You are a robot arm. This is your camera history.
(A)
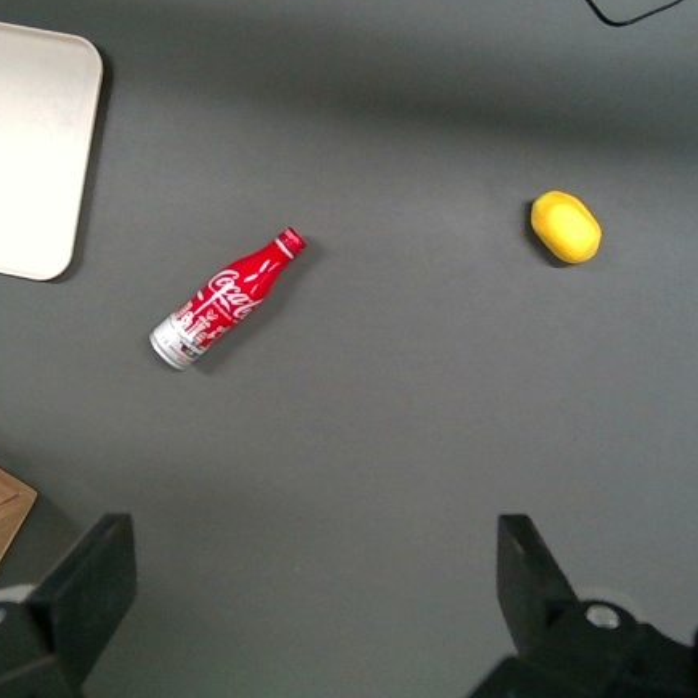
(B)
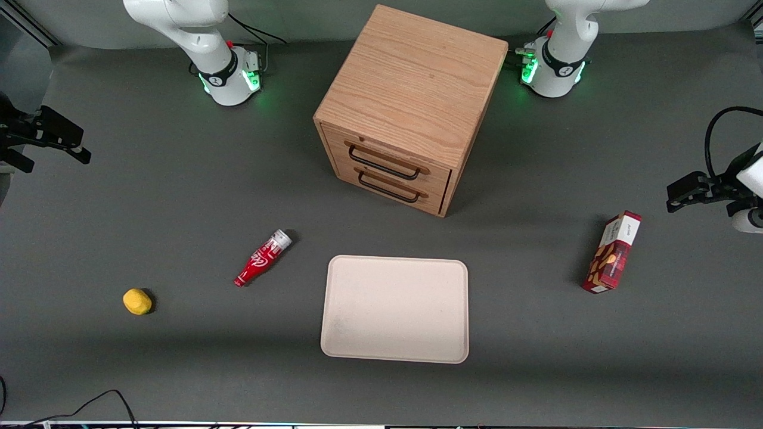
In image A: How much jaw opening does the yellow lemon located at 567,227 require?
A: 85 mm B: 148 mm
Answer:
A
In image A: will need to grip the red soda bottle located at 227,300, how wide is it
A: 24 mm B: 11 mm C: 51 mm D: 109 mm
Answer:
C
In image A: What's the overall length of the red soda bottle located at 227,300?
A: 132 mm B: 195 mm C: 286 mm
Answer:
B
